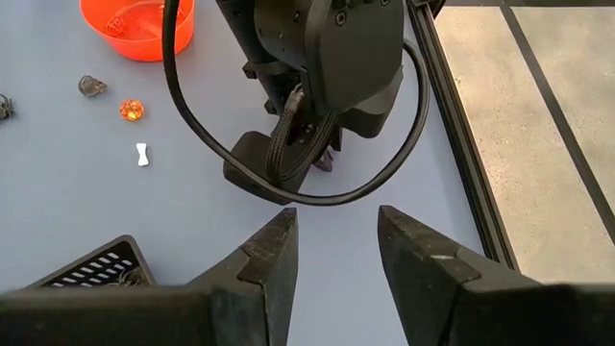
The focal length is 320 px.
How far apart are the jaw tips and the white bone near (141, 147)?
28.7 cm

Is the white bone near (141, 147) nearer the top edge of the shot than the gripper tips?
yes

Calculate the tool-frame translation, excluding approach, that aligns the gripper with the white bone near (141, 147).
18.1 cm left, 3.5 cm down

